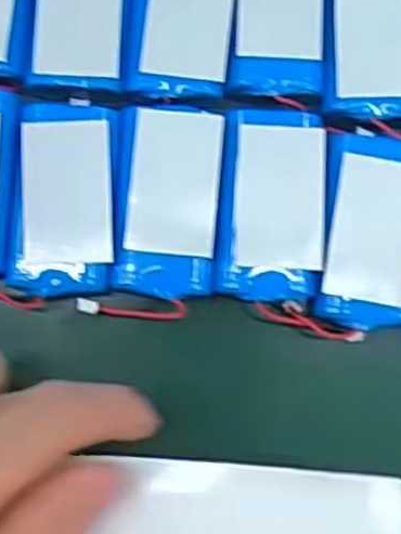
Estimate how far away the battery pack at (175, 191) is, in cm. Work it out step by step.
Opposite edges: (175, 106), (164, 300)
Real size ≈ 6.9 cm
Apparent size = √((175 - 164)² + (300 - 106)²) = 194 px
Focal length ≈ 770 px
Depth = focal length · real size / apparent size = 770 · 6.9 / 194 = 27.4 cm
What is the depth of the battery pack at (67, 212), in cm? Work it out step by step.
Opposite edges: (73, 105), (54, 297)
Real size ≈ 6.8 cm
Apparent size = √((73 - 54)² + (297 - 105)²) = 193 px
Depth = focal length · real size / apparent size = 770 · 6.8 / 193 = 27.1 cm
